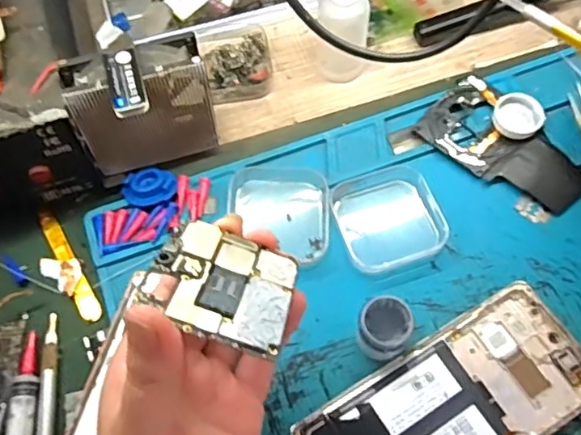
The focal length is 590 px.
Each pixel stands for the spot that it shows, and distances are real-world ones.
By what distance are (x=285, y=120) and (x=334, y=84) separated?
4.9cm

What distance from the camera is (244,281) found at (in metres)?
0.242

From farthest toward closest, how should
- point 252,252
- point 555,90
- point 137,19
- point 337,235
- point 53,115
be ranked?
point 137,19 → point 555,90 → point 337,235 → point 53,115 → point 252,252

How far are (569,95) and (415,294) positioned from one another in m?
0.184

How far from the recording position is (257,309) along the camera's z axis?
230 mm

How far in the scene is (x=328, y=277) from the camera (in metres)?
0.356

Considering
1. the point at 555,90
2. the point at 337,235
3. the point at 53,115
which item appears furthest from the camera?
the point at 555,90

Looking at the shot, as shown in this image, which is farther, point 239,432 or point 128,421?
point 239,432

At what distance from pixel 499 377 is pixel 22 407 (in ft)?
0.870

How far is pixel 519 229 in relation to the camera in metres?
0.371

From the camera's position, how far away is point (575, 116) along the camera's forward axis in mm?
401

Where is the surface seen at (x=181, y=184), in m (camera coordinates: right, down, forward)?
(-0.071, -0.021, 0.380)

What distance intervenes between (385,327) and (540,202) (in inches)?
5.22

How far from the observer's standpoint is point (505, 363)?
13.01 inches

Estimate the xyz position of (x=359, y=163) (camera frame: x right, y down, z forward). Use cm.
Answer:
(4.6, -3.6, 39.1)

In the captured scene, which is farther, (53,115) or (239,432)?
(53,115)

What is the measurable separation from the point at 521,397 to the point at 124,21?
38.3 centimetres

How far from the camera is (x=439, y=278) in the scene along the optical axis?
358mm

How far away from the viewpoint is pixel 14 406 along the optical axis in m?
0.325

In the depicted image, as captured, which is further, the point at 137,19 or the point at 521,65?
the point at 137,19

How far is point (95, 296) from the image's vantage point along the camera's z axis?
1.176 ft

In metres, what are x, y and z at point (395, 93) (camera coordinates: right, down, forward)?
(0.076, -0.090, 0.427)

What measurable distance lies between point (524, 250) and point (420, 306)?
0.077 meters
